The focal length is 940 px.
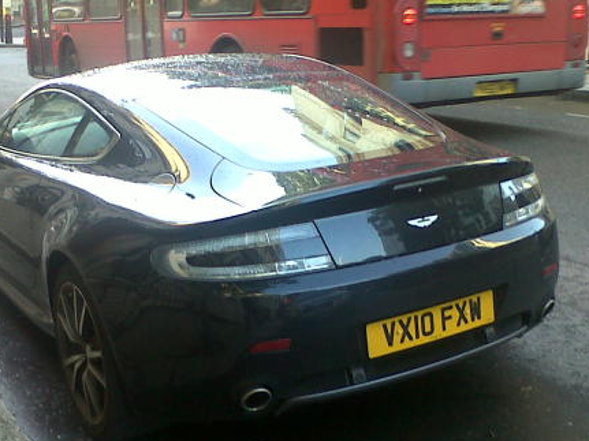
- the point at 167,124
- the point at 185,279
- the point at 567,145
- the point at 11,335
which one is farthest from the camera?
the point at 567,145

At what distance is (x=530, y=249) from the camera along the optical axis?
3.61 meters

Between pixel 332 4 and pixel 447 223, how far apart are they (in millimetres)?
6975

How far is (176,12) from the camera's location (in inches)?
507

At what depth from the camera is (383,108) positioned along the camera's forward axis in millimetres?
4402

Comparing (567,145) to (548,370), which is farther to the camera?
(567,145)

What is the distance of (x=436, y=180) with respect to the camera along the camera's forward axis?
11.2 feet

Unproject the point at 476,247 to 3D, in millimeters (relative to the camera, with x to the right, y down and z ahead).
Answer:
(651, 99, 3418)

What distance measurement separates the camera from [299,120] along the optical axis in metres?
4.00

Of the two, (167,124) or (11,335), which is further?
(11,335)

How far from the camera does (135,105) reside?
403 centimetres

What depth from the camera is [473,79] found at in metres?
10.3

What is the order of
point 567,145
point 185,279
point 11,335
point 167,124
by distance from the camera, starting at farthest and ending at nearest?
point 567,145 → point 11,335 → point 167,124 → point 185,279

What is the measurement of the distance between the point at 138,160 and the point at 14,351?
57.7 inches

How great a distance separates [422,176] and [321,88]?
46.5 inches

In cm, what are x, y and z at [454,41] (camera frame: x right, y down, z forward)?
(168, -189, 1011)

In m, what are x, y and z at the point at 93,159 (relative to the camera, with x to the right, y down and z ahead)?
(-0.85, -0.26, 3.99)

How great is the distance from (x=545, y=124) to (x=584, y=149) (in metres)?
2.09

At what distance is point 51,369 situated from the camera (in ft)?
14.4

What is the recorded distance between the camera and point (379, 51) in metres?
9.63

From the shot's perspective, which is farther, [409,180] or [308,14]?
[308,14]

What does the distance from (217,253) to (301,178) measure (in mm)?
499

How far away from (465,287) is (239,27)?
865cm
